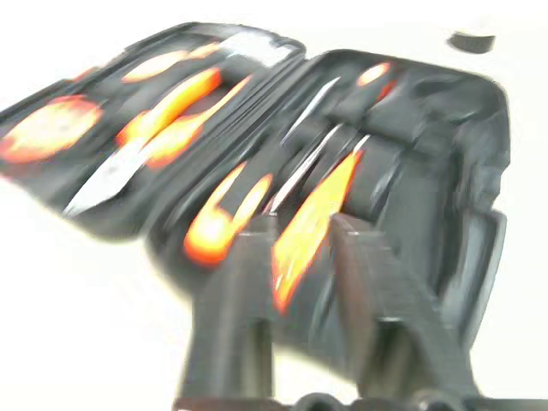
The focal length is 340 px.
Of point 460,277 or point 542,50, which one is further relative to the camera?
point 542,50

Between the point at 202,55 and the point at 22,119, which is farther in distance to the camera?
the point at 202,55

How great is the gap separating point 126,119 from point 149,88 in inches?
1.38

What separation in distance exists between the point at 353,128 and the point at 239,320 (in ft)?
0.488

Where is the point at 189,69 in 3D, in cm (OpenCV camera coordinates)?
(-6.1, -10.0, 24.4)

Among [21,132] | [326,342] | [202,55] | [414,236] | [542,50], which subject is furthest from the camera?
[542,50]

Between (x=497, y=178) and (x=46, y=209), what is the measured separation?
0.782 ft

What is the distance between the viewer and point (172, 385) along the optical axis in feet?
0.403

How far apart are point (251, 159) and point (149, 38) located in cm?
16.2

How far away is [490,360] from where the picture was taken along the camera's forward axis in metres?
0.130

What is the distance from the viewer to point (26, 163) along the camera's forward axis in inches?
7.43

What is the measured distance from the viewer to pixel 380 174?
0.183 meters

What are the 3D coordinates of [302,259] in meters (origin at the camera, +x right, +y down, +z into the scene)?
(0.012, 0.022, 0.143)

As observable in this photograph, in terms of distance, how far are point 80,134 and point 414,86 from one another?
0.736 feet

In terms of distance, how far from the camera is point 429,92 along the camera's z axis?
23.8 centimetres

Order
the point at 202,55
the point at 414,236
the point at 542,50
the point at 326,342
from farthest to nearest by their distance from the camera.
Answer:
the point at 542,50
the point at 202,55
the point at 414,236
the point at 326,342

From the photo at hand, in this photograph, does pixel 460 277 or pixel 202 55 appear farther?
pixel 202 55

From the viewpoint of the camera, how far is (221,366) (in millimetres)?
86

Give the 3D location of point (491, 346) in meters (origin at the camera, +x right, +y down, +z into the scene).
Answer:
(0.087, 0.056, 0.133)

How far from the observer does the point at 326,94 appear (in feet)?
0.764

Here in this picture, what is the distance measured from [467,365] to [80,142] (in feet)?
0.688

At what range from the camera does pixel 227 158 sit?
0.605 ft

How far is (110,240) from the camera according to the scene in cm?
16.8
